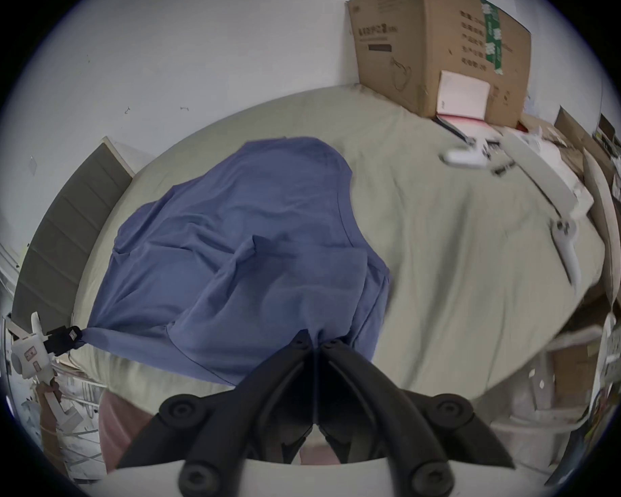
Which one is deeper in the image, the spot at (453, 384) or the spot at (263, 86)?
The spot at (263, 86).
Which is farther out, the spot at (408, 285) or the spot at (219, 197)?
The spot at (219, 197).
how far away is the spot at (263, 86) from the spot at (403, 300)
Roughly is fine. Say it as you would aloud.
One hundred seven centimetres.
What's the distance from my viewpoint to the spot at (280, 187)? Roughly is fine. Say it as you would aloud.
Twenty-nine centimetres.
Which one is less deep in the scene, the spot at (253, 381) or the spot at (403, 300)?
The spot at (253, 381).
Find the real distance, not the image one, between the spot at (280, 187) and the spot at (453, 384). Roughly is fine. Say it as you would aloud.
Thirty-four centimetres.
